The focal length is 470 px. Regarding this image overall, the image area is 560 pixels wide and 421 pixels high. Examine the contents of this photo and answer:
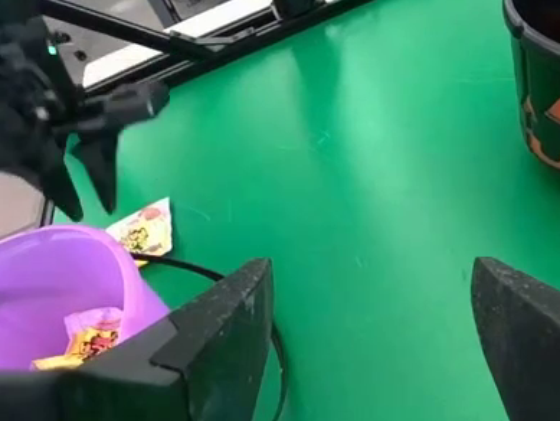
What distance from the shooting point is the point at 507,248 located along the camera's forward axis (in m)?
0.32

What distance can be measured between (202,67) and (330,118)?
0.23m

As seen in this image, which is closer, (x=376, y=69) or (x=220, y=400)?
(x=220, y=400)

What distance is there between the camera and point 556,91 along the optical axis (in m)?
0.26

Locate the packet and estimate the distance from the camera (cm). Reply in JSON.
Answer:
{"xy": [144, 228], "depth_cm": 46.9}

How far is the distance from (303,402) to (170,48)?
1.533 ft

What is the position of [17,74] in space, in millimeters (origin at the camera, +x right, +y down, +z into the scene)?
(-167, -88, 318)

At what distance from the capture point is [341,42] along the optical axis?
1.865ft

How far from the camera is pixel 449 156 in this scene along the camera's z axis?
396mm

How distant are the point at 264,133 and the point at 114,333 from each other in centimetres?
26.5

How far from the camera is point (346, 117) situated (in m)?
0.48

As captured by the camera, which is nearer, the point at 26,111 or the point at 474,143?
the point at 26,111

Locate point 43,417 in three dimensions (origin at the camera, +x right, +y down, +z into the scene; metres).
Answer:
(-0.017, 0.015, 0.037)

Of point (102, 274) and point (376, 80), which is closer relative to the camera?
point (102, 274)

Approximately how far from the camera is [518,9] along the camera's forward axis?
0.30 m

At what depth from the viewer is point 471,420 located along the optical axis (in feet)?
0.88

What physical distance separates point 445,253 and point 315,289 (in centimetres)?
10.3

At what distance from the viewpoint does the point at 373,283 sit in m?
0.35
